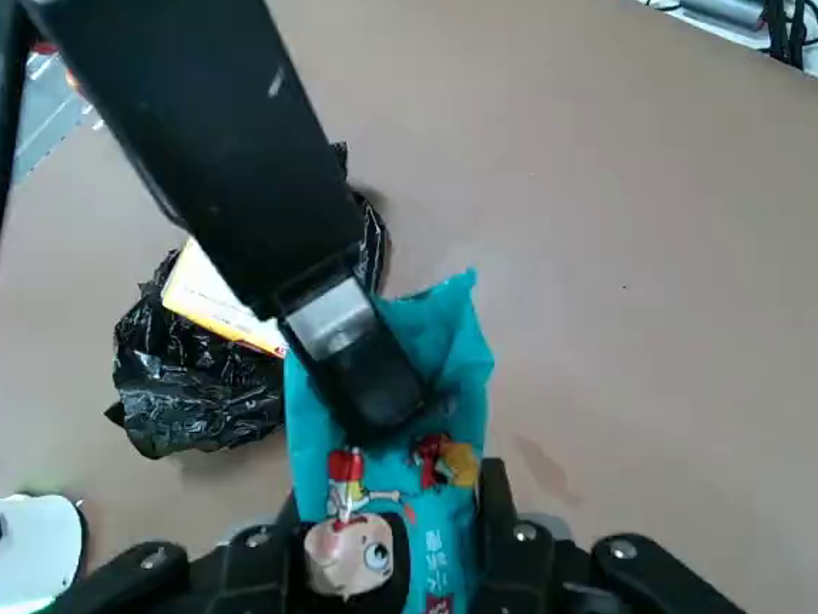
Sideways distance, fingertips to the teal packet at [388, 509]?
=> 0.3 centimeters to the left
